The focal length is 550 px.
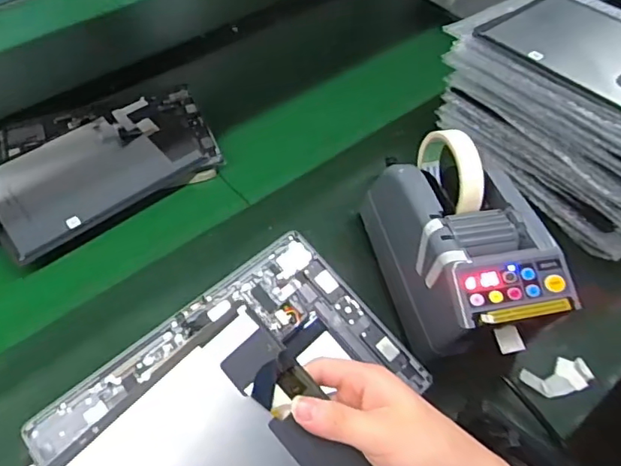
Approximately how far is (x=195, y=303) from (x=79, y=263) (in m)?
0.23

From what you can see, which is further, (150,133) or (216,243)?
(150,133)

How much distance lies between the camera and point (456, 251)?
482 millimetres

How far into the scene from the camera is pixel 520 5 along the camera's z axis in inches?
26.16

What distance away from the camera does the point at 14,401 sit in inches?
19.94

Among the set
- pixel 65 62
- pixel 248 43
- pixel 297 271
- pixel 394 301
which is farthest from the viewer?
pixel 65 62

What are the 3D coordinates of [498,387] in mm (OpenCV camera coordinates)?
(180, 148, 564)

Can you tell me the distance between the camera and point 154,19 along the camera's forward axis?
1018 millimetres

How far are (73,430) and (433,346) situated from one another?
0.31 meters

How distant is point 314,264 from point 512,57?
0.34 m

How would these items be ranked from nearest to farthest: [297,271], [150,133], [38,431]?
[38,431] < [297,271] < [150,133]

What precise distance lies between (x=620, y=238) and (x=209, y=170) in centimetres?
47.5

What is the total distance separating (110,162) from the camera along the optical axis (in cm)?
66.1

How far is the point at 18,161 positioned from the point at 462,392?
0.58 m

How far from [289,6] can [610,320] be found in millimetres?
667

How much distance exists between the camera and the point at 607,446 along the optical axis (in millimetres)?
909

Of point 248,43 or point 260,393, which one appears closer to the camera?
point 260,393

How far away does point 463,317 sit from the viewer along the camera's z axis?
1.532 feet

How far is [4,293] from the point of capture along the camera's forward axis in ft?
1.87

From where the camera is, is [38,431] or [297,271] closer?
[38,431]

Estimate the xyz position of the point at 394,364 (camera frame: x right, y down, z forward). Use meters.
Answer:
(0.067, 0.105, 0.461)

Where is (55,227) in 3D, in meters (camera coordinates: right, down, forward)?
(-0.287, -0.006, 0.593)

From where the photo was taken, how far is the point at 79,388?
377 mm
